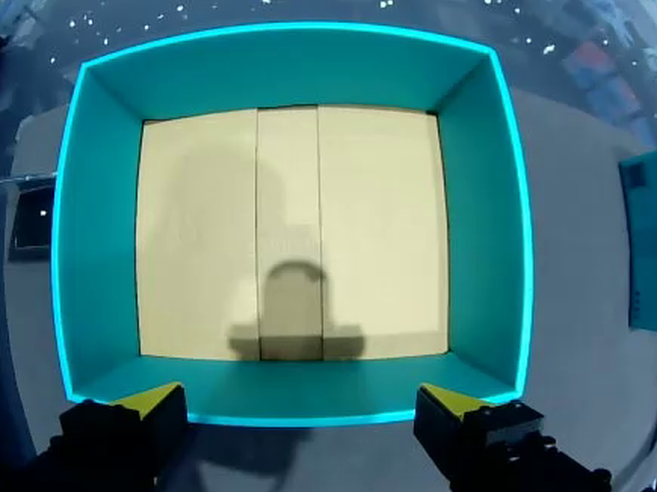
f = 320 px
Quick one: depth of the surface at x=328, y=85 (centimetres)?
30.0 centimetres.
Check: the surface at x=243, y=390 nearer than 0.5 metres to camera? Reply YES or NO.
YES.
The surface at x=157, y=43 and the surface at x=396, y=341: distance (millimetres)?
375 millimetres.
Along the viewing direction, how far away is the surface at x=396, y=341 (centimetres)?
33.1 centimetres.
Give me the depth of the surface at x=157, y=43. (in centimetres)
20.2 centimetres.
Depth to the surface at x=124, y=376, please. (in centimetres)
23.2 centimetres.
